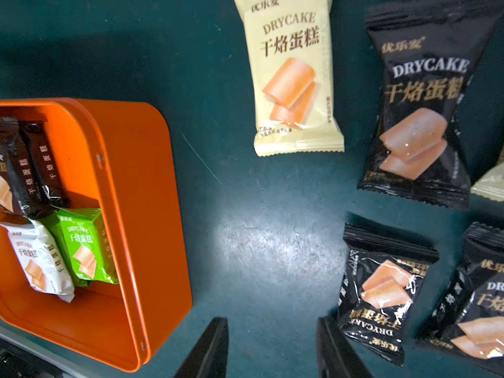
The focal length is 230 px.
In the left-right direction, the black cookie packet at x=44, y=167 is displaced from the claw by 208mm left.
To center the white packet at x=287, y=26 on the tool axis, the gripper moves 7mm right and 110mm up.
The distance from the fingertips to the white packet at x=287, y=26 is 138mm.
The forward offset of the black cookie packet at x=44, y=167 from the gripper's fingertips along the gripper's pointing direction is 141mm.
